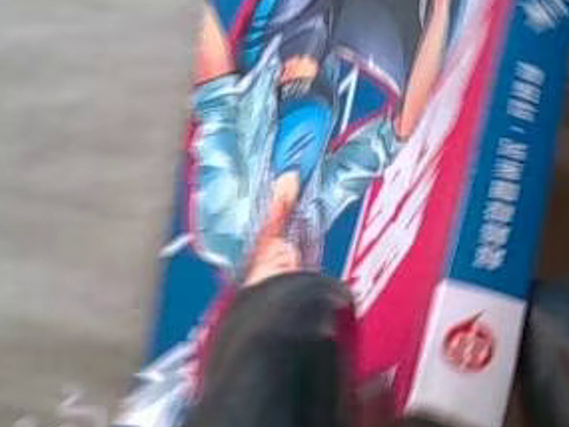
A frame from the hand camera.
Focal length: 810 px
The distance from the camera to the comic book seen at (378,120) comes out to 16.3 cm.
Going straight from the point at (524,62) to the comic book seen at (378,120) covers 5.4 cm.
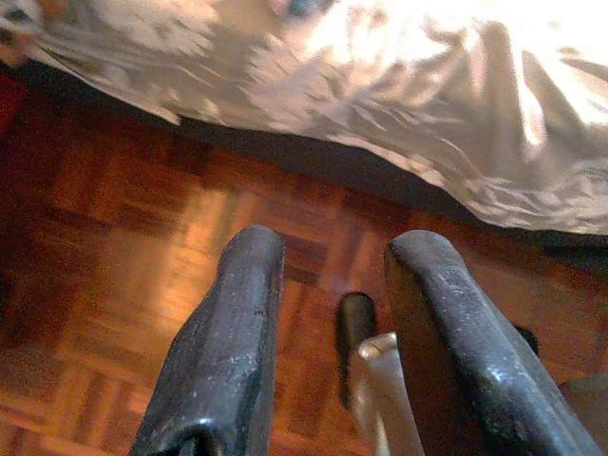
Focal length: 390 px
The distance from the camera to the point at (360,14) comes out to 28.6 cm.
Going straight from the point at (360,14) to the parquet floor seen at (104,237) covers 57.6 cm.
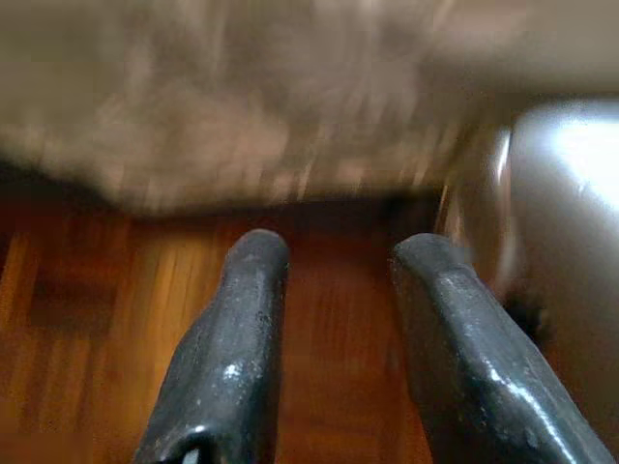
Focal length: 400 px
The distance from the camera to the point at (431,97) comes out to 19.8 cm.
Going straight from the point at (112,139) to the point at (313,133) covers 14.5 cm.
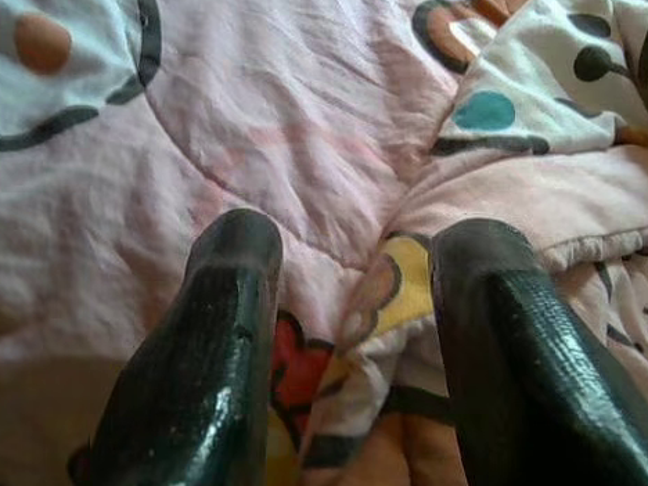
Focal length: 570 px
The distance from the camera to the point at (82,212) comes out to 21.8 cm.
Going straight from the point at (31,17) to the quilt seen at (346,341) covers 21.0 cm.
